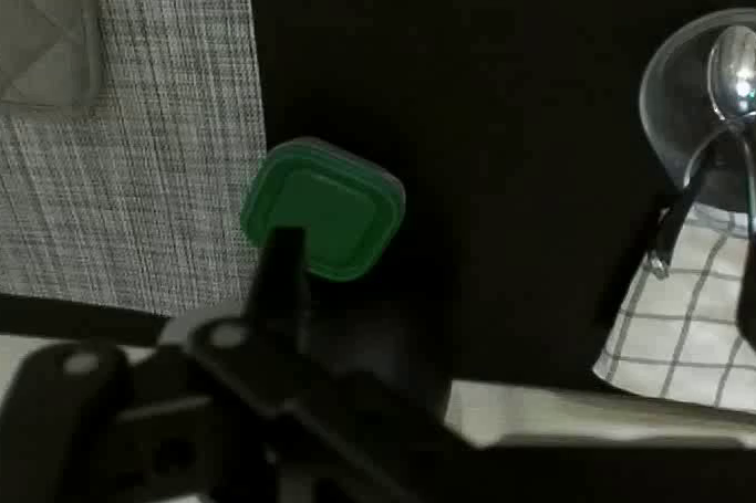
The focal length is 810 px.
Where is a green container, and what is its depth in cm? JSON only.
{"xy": [322, 191], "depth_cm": 48.3}
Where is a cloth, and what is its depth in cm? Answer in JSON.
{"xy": [676, 357], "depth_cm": 53.4}
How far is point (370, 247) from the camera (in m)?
0.500
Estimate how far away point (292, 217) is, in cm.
49.7
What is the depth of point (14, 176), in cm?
55.3
